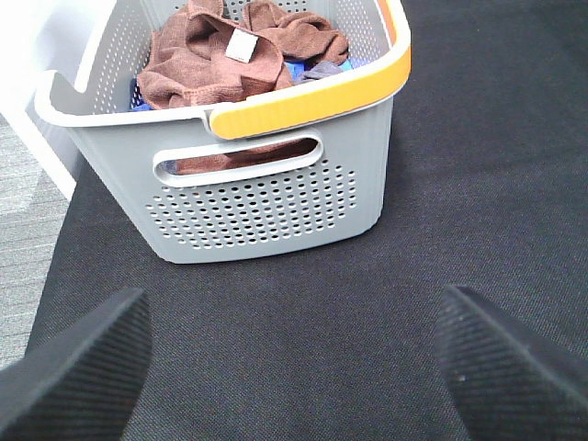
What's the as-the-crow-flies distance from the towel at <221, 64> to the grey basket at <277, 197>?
194 mm

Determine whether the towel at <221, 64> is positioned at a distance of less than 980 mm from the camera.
Yes

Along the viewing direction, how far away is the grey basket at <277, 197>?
362 mm

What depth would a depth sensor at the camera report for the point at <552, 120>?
505 mm

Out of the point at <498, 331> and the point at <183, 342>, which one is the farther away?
The point at <183, 342>

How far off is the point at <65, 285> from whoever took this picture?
445 mm

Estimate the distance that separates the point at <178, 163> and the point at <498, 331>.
316 mm

